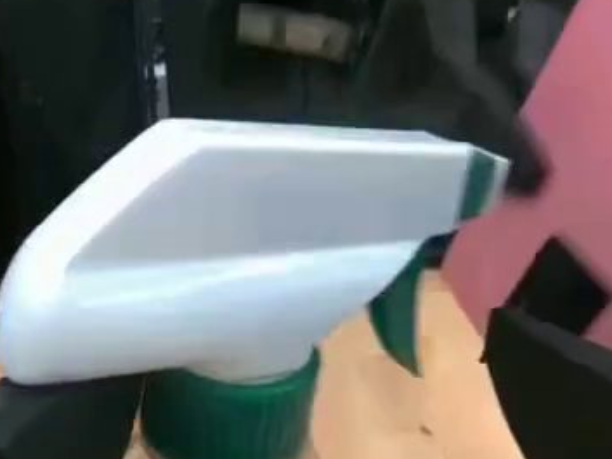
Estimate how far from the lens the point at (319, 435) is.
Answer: 43.1 centimetres
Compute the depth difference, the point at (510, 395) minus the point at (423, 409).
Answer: -36.0 centimetres
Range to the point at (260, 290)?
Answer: 8.4 centimetres
